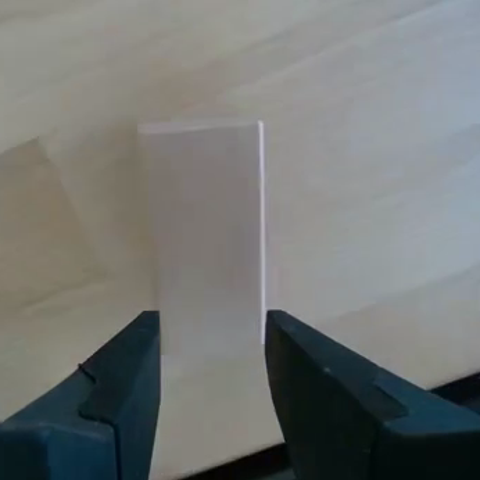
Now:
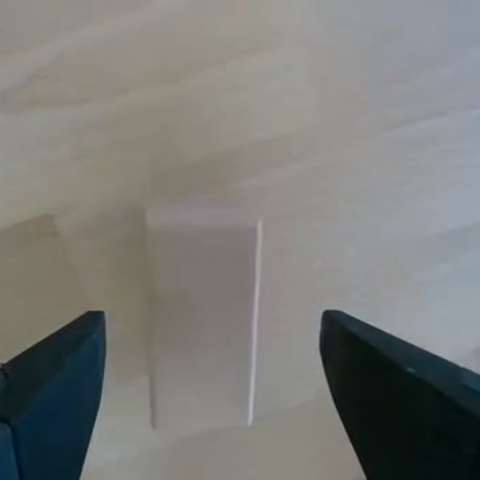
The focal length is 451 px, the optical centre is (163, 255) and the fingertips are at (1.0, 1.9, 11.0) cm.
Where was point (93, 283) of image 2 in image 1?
[89, 211]
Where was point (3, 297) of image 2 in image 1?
out of view
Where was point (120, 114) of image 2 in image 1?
[102, 21]
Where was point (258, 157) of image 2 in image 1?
[254, 60]
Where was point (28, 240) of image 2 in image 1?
[16, 170]
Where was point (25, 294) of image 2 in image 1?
[19, 229]
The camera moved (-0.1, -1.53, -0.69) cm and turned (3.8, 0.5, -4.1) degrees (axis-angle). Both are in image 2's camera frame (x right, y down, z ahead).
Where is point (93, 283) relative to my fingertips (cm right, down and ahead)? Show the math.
Match in image 1: (89, 211)
Lens distortion: small
Corrected for the turn = (89, 211) rotated by (-3.8, -0.5, 4.1) degrees = (88, 236)
Shift in y = 236 - 283 = -47 px
Pixels from centre = 236 - 255 = -19 px
Depth = (focal length * move down - pixels from centre * move ahead) / shift = (451 * (-1.53) - (-19) * (-0.69)) / (-47) = (-690.03 - 13.11) / (-47) = -703.14 / (-47) = 15.0 cm
Right of the camera = (x - centre x) * depth / focal length = (93 - 163) * 15.0 / 451 = -2.3 cm
Down from the camera = (y - centre y) * depth / focal length = (283 - 255) * 15.0 / 451 = 0.9 cm
From the fingertips = (right, down, depth) - fingertips = (-2.3, 0.9, 15.0) - (1.0, 1.9, 11.0) = (-3.3, -1.0, 4.0) cm
Between the fingers? no
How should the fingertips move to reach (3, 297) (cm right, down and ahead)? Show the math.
Match in image 1: out of view, so can't triangulate
Depth ~ 15.3 cm
Right of the camera = (x - centre x) * depth / focal length = (3 - 163) * 15.3 / 451 = -5.4 cm
Down from the camera = (y - centre y) * depth / focal length = (297 - 255) * 15.3 / 451 = 1.4 cm
From the fingertips = (right, down, depth) - fingertips = (-5.4, 1.4, 15.3) - (1.0, 1.9, 11.0) = (-6.4, -0.5, 4.3) cm
Between the fingers? no
